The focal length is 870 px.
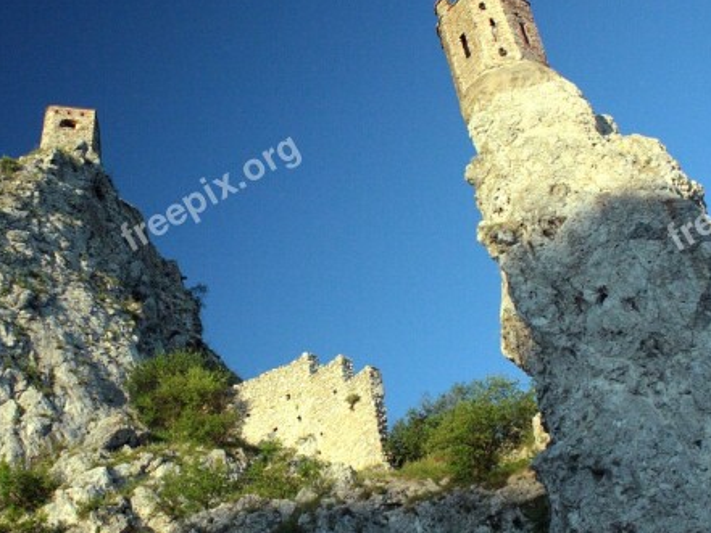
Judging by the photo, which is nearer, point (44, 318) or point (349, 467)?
point (349, 467)

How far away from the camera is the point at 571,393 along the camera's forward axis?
744 inches

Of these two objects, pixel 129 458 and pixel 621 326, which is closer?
pixel 621 326

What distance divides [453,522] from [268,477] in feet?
22.4

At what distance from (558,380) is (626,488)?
10.2 ft

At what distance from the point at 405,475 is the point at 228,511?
15.6ft

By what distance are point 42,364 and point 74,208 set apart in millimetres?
11171

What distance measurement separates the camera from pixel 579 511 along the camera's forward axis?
678 inches

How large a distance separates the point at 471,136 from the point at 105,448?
1503 centimetres

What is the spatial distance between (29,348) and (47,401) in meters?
2.61

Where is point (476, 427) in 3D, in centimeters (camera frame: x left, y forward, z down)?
(-301, 2258, 408)

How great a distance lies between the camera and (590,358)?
18931 mm

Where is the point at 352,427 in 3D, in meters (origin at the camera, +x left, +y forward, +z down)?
(0.15, 28.42, 5.23)

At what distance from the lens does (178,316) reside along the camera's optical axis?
41.9 metres

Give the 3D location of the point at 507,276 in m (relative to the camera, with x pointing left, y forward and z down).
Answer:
(-3.66, 21.84, 0.23)

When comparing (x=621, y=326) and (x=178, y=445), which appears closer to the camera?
(x=621, y=326)

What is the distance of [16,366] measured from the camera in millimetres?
29767

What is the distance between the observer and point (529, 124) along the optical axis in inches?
959

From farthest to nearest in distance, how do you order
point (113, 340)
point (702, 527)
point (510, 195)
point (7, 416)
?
point (113, 340)
point (7, 416)
point (510, 195)
point (702, 527)

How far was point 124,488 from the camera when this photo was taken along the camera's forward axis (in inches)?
970

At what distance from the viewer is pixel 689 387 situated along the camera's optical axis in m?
17.4

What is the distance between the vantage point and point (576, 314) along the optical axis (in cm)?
1970

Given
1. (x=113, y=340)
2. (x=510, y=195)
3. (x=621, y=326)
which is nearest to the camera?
(x=621, y=326)
